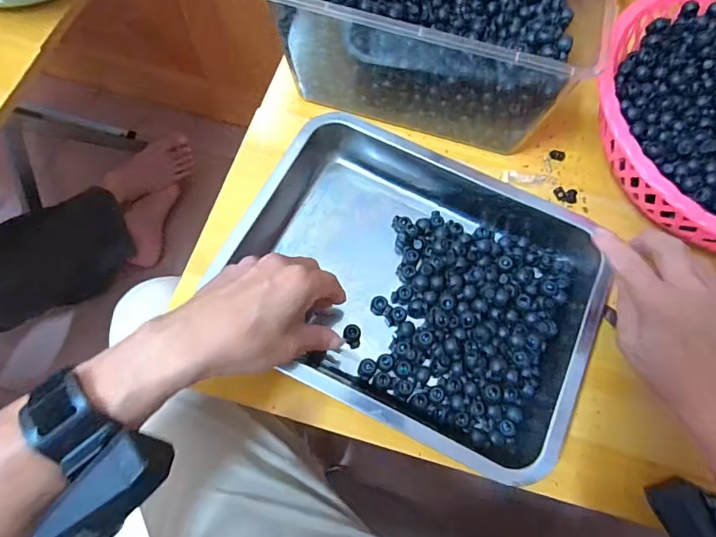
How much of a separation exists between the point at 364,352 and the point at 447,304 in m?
0.09

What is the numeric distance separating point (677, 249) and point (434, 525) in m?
0.67

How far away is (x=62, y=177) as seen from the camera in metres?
1.09

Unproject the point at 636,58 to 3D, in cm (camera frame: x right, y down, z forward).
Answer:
(28.2, -21.3, 45.7)

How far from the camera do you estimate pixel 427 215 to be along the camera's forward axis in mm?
454

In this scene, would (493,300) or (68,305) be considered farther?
(68,305)

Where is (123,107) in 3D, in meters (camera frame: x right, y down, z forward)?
(-0.558, -0.386, 1.096)

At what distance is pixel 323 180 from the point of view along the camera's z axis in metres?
0.47

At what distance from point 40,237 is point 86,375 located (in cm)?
65.7

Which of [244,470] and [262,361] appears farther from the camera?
[244,470]

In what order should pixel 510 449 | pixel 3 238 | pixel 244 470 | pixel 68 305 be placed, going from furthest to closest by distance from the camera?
pixel 68 305 > pixel 3 238 > pixel 244 470 > pixel 510 449

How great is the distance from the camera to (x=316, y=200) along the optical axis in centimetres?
46.1

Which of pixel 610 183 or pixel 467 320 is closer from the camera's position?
pixel 467 320

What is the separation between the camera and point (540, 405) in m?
0.39

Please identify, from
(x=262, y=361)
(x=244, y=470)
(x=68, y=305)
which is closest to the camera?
(x=262, y=361)

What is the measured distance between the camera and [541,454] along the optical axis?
0.34 m

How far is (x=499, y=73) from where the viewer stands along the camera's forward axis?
39.8 centimetres

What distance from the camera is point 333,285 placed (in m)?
0.36

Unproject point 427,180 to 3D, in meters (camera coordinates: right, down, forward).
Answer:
(0.073, -0.091, 0.470)

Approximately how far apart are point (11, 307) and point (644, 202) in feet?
2.99

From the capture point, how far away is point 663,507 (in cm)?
33.1

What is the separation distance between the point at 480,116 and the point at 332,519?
1.379 feet

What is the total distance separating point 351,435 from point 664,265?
287mm
